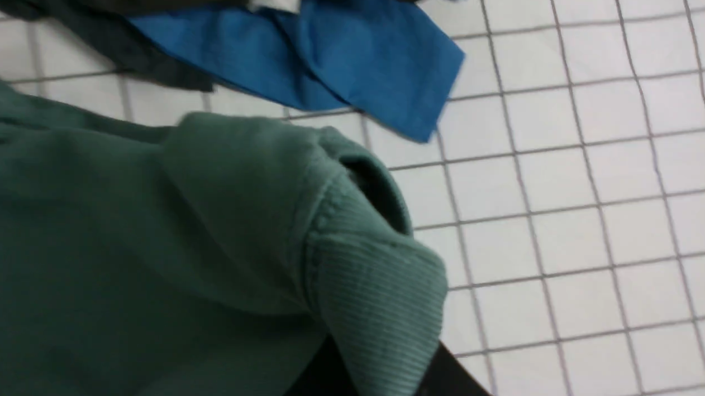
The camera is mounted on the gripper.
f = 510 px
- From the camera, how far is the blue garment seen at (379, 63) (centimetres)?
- Looks like 31.1 centimetres.
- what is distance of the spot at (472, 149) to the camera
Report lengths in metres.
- Estimated at 0.323 metres.
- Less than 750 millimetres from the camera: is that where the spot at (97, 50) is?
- Yep
